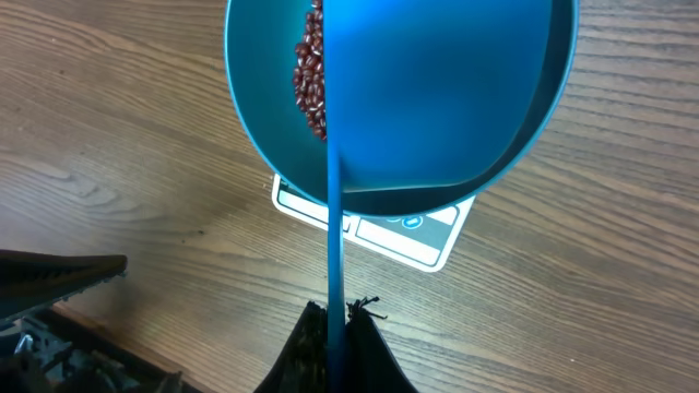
[request] Tell me which of the spot at 536,263 and the spot at 233,239 is more distant from the lens.
[reply] spot at 233,239
[request] If I drew a straight line from the spot at 233,239 to the spot at 671,265, how long would it be? Answer in centimetres.
[reply] 35.0
[request] How much distance separates the camera from the spot at 422,221? Answer in centimetres.
[reply] 26.5
[request] What depth would a depth sensor at the camera report for the spot at 671,265? Answer in centimetres.
[reply] 23.8
[request] the depth at the spot at 306,119? Answer in centimetres.
[reply] 23.5
